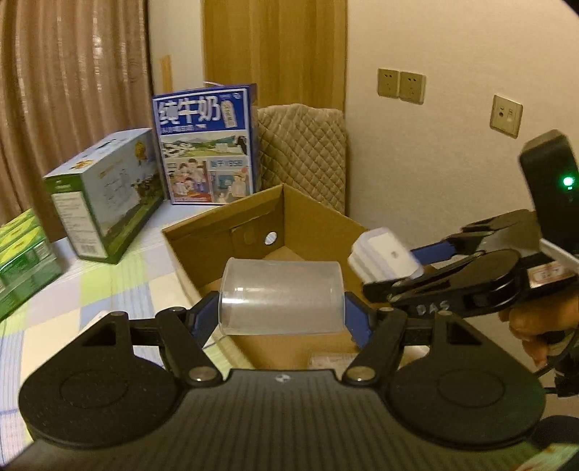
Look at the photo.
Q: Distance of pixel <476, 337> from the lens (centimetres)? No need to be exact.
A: Approx. 7 cm
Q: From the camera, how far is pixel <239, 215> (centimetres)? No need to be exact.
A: Approx. 41 cm
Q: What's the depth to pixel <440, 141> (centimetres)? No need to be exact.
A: Approx. 64 cm
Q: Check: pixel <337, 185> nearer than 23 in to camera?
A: No
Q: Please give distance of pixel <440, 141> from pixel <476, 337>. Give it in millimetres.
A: Approx. 751 mm
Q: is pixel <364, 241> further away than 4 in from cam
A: Yes
